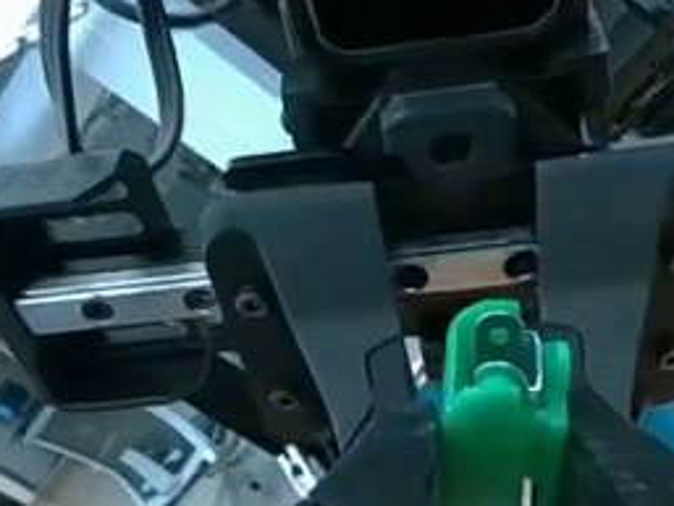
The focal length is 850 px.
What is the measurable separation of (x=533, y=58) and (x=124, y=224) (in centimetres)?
8.2

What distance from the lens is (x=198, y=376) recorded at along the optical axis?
18.7 cm

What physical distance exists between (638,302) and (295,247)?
0.057m

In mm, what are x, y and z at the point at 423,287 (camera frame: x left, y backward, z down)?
(-16, -158, 6)

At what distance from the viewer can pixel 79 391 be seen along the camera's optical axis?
185 mm

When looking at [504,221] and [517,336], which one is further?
[504,221]

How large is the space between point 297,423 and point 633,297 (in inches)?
2.61

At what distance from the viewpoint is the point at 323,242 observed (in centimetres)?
14.0

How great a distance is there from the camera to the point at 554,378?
9.6 cm

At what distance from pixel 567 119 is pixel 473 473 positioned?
0.275 feet

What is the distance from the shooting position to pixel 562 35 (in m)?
0.152

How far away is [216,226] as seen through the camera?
14.1 cm

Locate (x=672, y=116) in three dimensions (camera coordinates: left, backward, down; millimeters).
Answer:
(-218, -539, -88)

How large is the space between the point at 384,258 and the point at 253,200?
0.023 metres

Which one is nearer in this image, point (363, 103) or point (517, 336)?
point (517, 336)

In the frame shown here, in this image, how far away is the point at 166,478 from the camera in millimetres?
3619

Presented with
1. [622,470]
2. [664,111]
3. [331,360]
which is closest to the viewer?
[622,470]

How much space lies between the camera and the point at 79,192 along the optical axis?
5.97 inches

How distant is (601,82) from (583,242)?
0.034 m

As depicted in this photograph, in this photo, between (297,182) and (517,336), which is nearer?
(517,336)

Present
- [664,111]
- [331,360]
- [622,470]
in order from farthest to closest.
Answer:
[664,111] > [331,360] > [622,470]

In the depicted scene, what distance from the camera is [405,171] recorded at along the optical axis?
0.151 meters

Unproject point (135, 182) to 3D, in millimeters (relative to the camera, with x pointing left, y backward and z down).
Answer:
(37, -160, -13)
